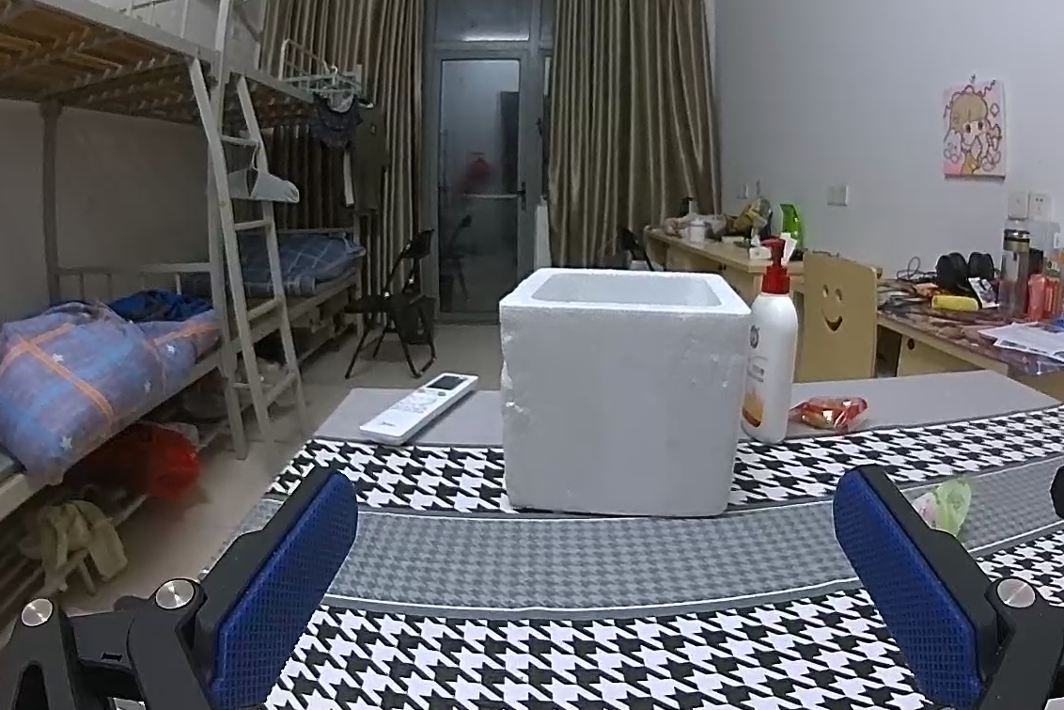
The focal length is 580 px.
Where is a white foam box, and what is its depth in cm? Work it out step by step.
Pixel: (623, 378)
Edge pixels: (502, 387), (741, 397)
Size in pixels = sqrt((741 - 502)^2 + (397 - 387)^2) = 239 px
Actual size: about 16.8 cm
Distance from the camera = focal length * actual size / size in pixels = 580 * 16.8 / 239 = 40.8 cm
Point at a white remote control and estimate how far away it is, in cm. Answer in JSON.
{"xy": [430, 400], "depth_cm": 59.7}
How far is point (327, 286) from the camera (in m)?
3.097
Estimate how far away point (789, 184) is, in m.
2.933
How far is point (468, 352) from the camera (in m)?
3.517
